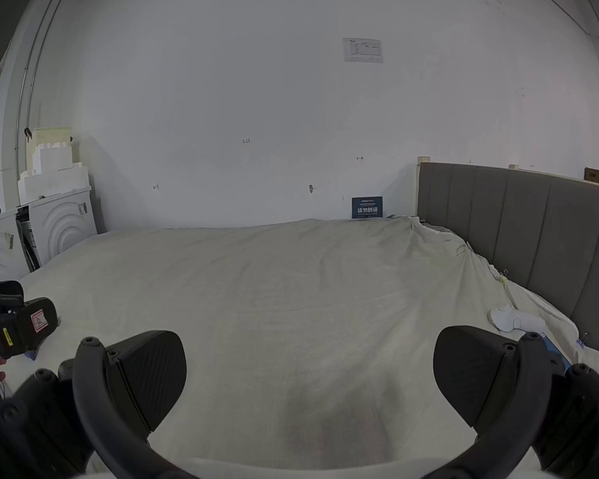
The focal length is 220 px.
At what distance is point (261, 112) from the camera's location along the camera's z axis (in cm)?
105.1

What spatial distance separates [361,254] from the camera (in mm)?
722

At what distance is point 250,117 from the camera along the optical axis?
41.89 inches

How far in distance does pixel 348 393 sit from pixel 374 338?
0.424 ft

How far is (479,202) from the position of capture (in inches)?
21.95

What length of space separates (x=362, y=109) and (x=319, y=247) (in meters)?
0.79

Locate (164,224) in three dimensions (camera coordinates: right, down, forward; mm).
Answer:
(-880, -82, 1291)

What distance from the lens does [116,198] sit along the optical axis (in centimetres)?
125.5

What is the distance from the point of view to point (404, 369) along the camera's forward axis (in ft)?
1.01

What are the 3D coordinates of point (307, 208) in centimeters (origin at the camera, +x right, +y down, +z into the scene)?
(4.6, -16.6, 121.6)

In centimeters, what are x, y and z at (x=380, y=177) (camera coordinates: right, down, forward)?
(44.5, -33.4, 113.9)

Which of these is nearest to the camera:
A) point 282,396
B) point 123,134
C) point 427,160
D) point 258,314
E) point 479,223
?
point 282,396

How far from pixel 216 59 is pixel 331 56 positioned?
657mm

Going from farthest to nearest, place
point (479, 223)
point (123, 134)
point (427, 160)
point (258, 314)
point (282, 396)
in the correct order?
1. point (123, 134)
2. point (427, 160)
3. point (479, 223)
4. point (258, 314)
5. point (282, 396)

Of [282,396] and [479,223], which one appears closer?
[282,396]

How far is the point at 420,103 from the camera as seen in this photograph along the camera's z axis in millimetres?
976

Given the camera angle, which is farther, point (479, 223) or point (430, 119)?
point (430, 119)

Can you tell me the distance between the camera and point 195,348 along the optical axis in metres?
0.39

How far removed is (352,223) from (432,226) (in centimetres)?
38.8

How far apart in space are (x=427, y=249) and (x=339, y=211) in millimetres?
607

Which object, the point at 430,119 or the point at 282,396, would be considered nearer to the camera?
the point at 282,396

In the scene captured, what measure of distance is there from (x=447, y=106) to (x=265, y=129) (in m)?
1.08

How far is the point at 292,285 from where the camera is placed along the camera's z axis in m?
0.59
